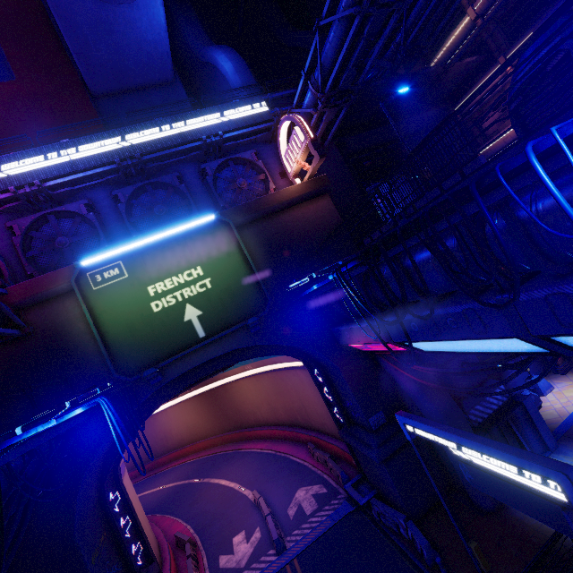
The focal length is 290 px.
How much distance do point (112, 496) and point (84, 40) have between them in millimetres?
30263

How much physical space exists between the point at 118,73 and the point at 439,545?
38101mm

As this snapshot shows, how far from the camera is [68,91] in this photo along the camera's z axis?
24188mm

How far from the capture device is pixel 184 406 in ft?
141

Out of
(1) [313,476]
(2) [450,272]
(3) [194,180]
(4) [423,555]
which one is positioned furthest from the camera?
(1) [313,476]

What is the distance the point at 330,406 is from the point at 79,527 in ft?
46.2

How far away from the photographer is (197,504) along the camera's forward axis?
2756cm

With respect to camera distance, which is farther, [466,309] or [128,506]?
[128,506]

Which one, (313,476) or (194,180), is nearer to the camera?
(194,180)

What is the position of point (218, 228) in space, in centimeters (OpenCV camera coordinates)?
(-350, -299, 1484)

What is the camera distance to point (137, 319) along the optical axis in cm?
1302

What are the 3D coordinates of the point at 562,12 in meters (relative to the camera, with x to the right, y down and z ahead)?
(3.76, -3.73, 3.90)

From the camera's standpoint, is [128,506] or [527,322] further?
[128,506]

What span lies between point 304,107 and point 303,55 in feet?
57.3

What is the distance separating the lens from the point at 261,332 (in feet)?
48.9

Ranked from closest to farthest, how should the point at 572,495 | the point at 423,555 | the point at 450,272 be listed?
the point at 450,272, the point at 572,495, the point at 423,555

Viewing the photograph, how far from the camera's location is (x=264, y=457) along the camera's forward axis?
1182 inches

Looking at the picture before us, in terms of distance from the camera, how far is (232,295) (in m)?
14.3

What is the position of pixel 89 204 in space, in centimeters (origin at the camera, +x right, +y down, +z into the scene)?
(-1126, -467, 1634)

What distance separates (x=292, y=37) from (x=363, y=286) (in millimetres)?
30487

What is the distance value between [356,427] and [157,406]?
11.3 m

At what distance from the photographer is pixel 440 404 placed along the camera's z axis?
1363 cm

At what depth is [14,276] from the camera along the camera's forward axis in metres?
15.4
